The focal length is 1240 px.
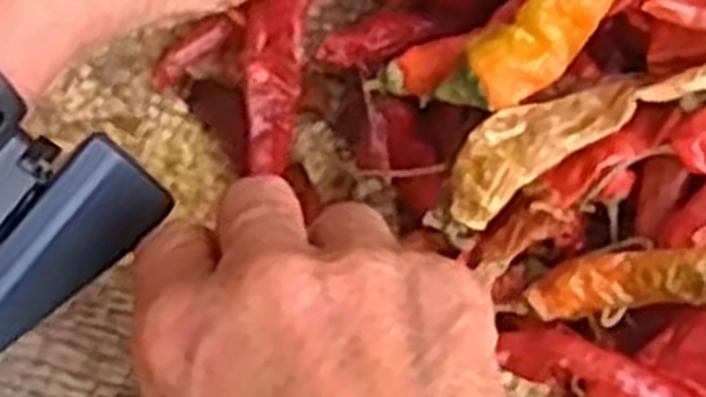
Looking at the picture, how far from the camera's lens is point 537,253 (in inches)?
13.60

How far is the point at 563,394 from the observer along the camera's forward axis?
35.3cm

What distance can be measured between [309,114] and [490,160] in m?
0.09

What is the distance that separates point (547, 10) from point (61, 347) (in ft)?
0.55

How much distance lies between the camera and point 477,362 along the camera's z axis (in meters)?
0.26

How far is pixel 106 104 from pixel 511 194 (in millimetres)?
156

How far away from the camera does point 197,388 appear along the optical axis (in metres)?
0.26

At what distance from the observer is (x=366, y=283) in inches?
10.37

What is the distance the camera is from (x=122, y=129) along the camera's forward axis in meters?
0.41

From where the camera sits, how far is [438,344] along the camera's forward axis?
25.9cm

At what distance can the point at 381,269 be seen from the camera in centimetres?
26.7

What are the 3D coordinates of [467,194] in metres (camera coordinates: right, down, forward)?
(0.030, -0.001, 0.326)

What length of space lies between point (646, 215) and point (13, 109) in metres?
0.17

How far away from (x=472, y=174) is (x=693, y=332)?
0.234 feet

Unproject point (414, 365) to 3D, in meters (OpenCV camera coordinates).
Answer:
(0.013, 0.034, 0.255)

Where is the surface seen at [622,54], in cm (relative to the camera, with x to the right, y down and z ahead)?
(7.8, -4.2, 35.3)

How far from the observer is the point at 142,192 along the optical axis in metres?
0.33
